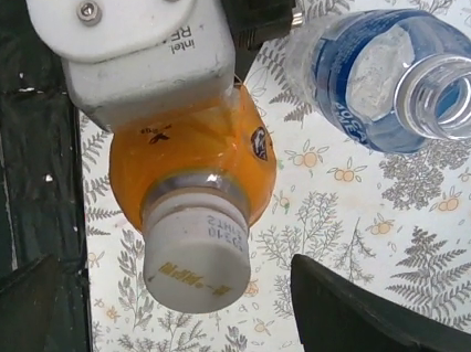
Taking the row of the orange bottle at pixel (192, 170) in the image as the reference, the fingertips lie below it.
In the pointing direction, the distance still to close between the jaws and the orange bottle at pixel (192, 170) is 1.3 cm.
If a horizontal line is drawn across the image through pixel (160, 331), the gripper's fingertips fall above it.
